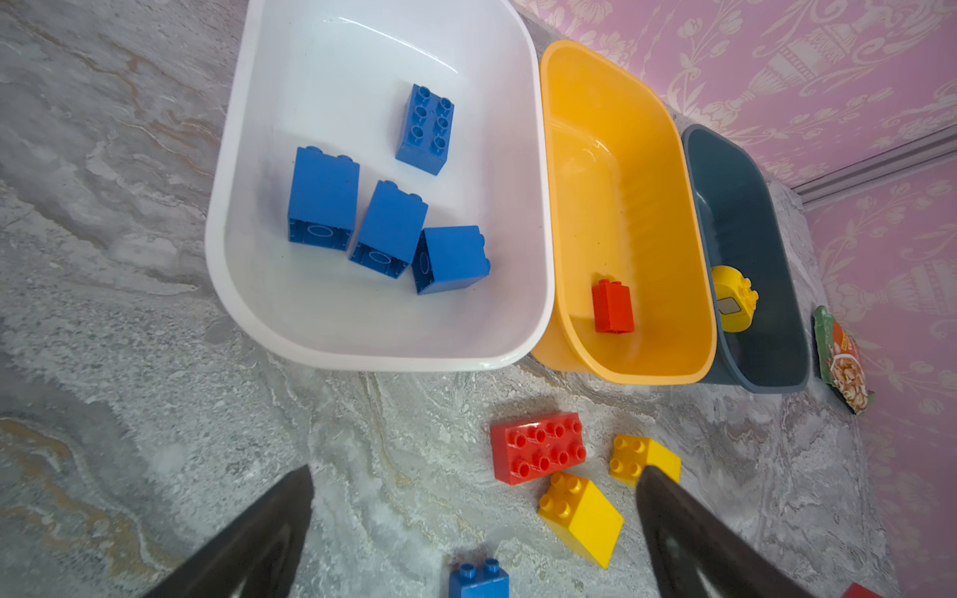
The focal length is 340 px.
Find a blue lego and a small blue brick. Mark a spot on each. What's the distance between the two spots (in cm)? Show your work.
Blue lego: at (426, 131), depth ~ 23.1 cm
Small blue brick: at (394, 221), depth ~ 19.1 cm
Difference across the image ~ 6.7 cm
Depth difference = 23.1 - 19.1 = 4.0 cm
Total distance = sqrt(difference across the image**2 + depth difference**2) = sqrt(6.7**2 + 4.0**2) = 7.8 cm
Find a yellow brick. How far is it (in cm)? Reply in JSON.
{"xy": [576, 509], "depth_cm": 21.0}
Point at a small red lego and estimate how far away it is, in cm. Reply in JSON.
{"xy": [536, 445], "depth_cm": 22.1}
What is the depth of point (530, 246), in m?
0.21
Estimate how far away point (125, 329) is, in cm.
15.4
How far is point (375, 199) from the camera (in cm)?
18.9
